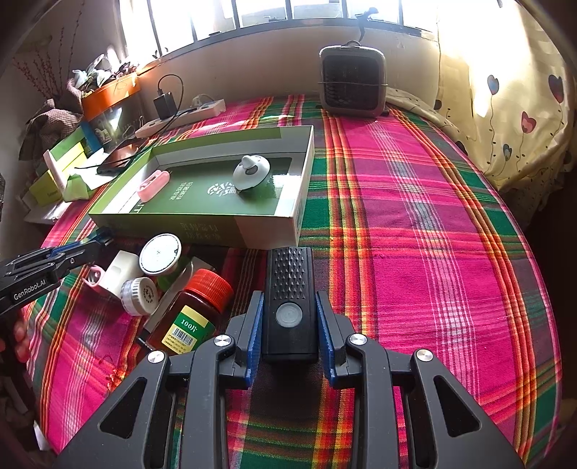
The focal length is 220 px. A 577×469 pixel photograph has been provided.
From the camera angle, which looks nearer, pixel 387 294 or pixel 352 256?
pixel 387 294

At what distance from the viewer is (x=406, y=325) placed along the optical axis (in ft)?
0.372

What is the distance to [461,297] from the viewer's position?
0.116 m

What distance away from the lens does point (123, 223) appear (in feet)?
0.569

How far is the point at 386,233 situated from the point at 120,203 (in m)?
0.307

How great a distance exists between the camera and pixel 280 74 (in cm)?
45.6

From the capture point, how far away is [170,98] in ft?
1.389

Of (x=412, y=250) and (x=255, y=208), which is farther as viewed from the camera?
(x=255, y=208)

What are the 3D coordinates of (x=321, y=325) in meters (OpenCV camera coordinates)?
(0.015, 0.037, 0.093)

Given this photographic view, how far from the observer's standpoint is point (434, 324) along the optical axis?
0.359ft

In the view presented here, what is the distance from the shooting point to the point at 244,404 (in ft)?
0.314

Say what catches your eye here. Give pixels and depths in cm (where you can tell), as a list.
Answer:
- plaid cloth (414, 235): 15.6 cm
- red cap (210, 288): 11.8 cm
- round button (289, 315): 10.8 cm
- curtain (504, 108)
- small grey heater (352, 80): 28.4 cm

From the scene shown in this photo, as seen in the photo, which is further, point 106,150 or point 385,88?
point 106,150

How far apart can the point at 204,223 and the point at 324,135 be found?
22.1cm

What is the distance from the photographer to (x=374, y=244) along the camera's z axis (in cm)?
15.5

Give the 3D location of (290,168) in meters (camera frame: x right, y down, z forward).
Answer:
(0.003, -0.078, 0.228)

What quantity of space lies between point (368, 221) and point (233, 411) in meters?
0.164

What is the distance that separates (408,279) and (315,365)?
0.272 feet
